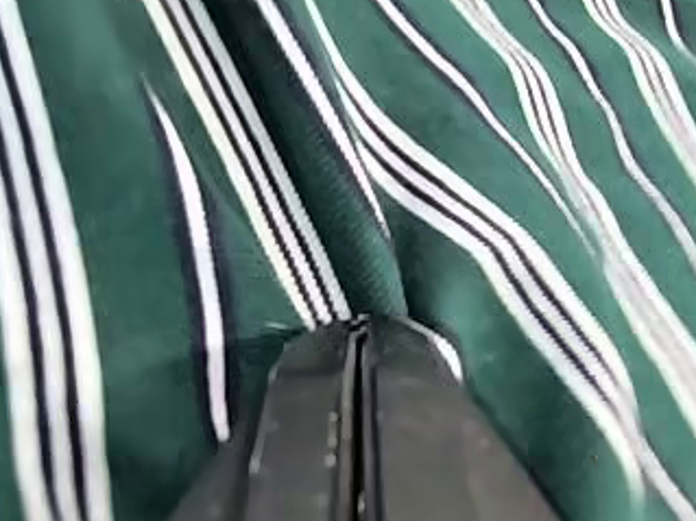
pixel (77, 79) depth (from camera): 0.100 meters
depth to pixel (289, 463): 0.069 meters
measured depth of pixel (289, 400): 0.077 meters
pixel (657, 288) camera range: 0.134 meters
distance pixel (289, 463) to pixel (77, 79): 0.067 meters
